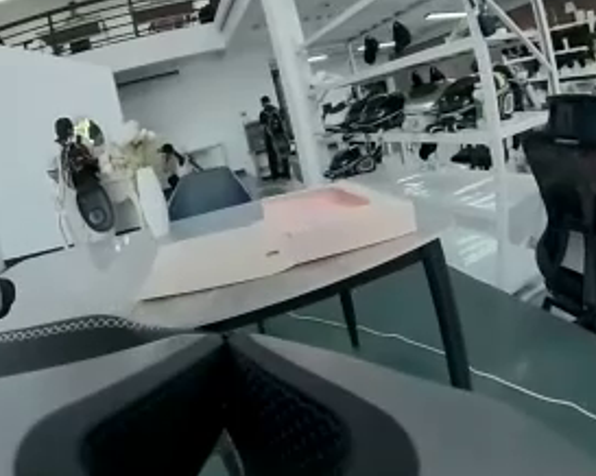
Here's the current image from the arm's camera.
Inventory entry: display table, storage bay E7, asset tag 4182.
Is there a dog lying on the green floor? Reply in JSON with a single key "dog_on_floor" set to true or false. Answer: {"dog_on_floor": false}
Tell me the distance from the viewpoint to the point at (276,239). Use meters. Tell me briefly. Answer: Depth: 0.731 metres.
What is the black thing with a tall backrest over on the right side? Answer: An office chair
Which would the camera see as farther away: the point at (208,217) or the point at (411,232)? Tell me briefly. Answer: It would be the point at (208,217).
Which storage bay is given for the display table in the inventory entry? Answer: The display table is listed under storage bay E7.
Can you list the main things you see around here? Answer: I can see a table with a pale pink and cream object on it, a white vase of pale flowers, white shelves holding dark items, a black office chair, a white cable on the floor and a person in dark clothes in the background.
